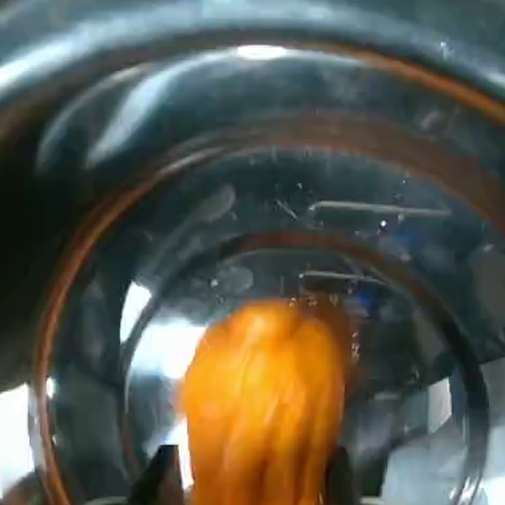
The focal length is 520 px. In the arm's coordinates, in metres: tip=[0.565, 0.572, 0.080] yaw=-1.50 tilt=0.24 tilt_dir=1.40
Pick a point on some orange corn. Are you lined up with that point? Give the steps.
Orange corn: pixel (254, 405)
Spot straight below the gripper: (253, 467)
Gap right in the image ≈ 0.008 m
Gap up in the image ≈ 0.027 m
Image right, in the arm's axes = (cos(yaw), sin(yaw)) = (cos(-1.50), sin(-1.50)) = (0.071, -0.997)
Image up, in the arm's axes = (-sin(yaw), cos(yaw)) = (0.997, 0.071)
Move = gap right × image right + gap up × image up = 0.008 × (0.071, -0.997) + 0.027 × (0.997, 0.071) = (0.027, -0.006) m
Target = tip + move = (0.565, 0.572) + (0.027, -0.006) = (0.592, 0.566) m
Distance to move = √(0.027² + (-0.006)²) = 0.028 m
Lined up (within 0.02 m)? 0.028 ≥ 0.02, so no
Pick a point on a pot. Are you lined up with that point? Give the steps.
Pot: pixel (494, 166)
Spot straight below the gripper: (253, 467)
Gap right in the image ≈ 0.073 m
Gap up in the image ≈ 0.094 m
Image right, in the arm's axes = (cos(yaw), sin(yaw)) = (cos(-1.50), sin(-1.50)) = (0.071, -0.997)
Image up, in the arm's axes = (-sin(yaw), cos(yaw)) = (0.997, 0.071)
Move = gap right × image right + gap up × image up = 0.073 × (0.071, -0.997) + 0.094 × (0.997, 0.071) = (0.099, -0.066) m
Target = tip + move = (0.565, 0.572) + (0.099, -0.066) = (0.664, 0.506) m
Distance to move = √(0.099² + (-0.066)²) = 0.119 m
Lined up (within 0.02 m)? 0.119 ≥ 0.02, so no
